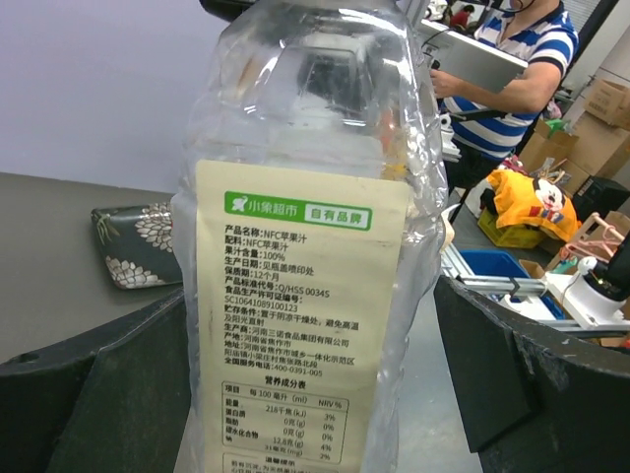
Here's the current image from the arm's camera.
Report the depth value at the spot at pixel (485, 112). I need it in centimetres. 140.5 cm
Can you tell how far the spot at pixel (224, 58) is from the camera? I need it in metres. 0.087 m
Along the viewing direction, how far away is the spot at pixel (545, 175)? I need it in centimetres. 364.8 cm
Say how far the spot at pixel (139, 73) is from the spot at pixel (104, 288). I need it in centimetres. 37.5 cm
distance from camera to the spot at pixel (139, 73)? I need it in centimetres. 66.4 cm
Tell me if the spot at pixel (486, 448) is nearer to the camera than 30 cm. yes
